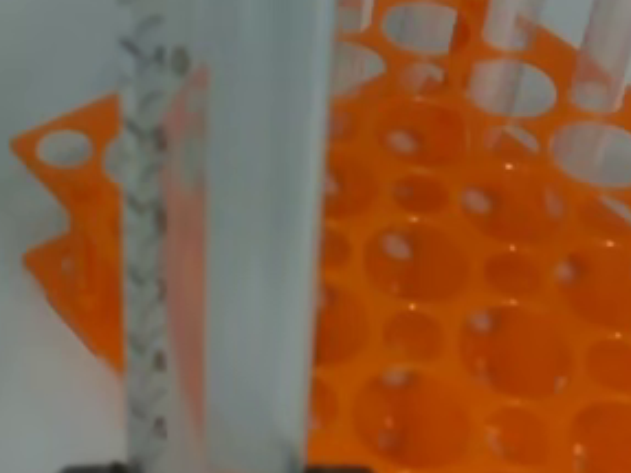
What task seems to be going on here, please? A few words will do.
Handling tubes at a rack
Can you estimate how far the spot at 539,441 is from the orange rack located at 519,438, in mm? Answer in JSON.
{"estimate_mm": 5}
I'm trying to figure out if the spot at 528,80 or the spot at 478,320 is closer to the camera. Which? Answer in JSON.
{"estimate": "spot at 478,320"}
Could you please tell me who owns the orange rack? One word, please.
Unknown
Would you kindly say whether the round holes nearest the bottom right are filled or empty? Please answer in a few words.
They look empty
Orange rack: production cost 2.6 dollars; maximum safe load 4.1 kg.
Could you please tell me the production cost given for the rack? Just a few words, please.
2.6 dollars
